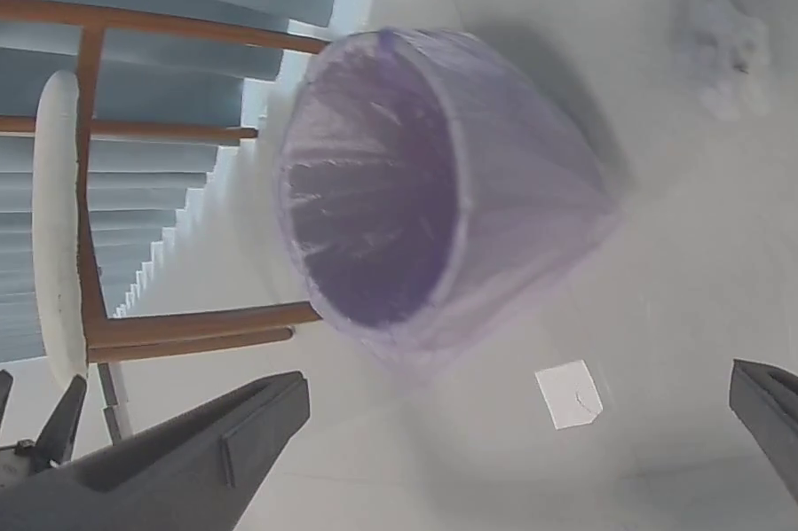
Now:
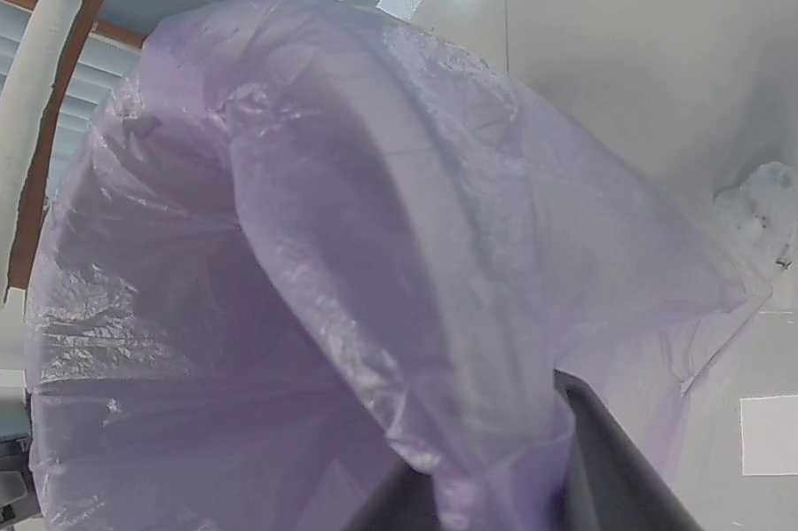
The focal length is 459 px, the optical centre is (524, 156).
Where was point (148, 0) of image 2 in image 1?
[133, 90]
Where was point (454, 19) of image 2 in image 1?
[404, 2]
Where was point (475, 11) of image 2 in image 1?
out of view
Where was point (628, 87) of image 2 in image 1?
out of view
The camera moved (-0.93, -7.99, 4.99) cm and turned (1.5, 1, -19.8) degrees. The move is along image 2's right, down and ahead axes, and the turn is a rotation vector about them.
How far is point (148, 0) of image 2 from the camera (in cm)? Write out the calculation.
In image 1: (133, 90)
Lens distortion: too large to triangulate
Depth by eye ≈ 60.7 cm
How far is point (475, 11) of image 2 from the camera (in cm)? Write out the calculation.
In image 1: out of view, so can't triangulate
Depth by eye ≈ 62.0 cm
